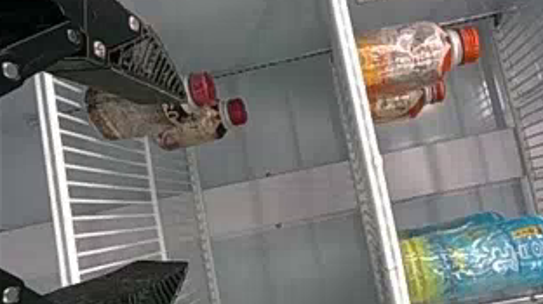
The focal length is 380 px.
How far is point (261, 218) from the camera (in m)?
0.661
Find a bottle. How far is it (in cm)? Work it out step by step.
Location: (488, 257)
Endpoints: (501, 220), (513, 287)
Size in pixels = √((513 − 501)² + (287 − 220)²) = 68 px
Real size ≈ 6.3 cm
Depth = focal length × real size ÷ size in pixels = 380 × 6.3 ÷ 68 = 35.2 cm
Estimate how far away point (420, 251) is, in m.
0.364
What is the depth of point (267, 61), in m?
0.649
